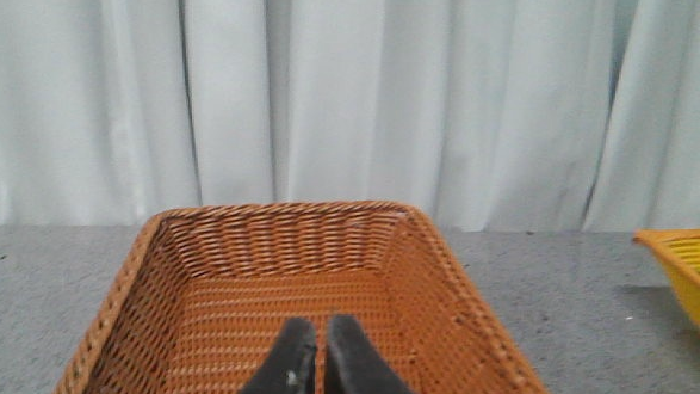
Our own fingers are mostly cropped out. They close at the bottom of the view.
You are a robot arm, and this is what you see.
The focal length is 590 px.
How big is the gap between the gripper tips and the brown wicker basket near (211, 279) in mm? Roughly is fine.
407

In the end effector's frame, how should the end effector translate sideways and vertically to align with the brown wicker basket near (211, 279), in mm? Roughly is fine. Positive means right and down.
[-88, 157]

